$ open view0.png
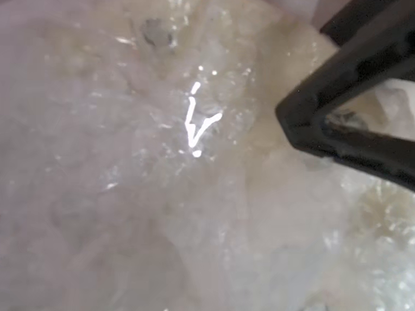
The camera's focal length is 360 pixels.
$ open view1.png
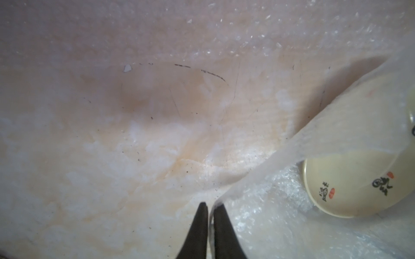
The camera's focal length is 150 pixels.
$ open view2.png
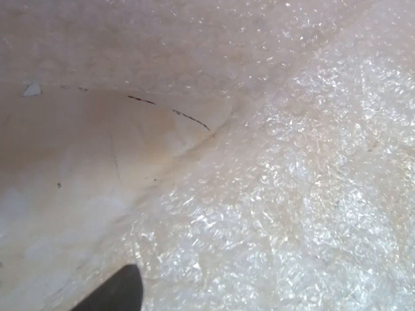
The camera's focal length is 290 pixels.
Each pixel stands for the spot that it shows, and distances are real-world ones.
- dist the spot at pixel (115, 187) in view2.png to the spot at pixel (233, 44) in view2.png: 10.1 cm.
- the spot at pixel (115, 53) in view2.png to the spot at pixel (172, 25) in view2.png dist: 3.4 cm.
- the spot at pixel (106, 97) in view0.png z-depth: 13.0 cm.
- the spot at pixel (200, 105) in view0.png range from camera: 12.6 cm.
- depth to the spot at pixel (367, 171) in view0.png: 10.0 cm.
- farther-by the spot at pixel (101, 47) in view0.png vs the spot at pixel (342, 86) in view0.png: 4.0 cm.
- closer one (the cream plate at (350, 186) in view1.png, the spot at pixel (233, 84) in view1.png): The spot at pixel (233, 84) in view1.png.
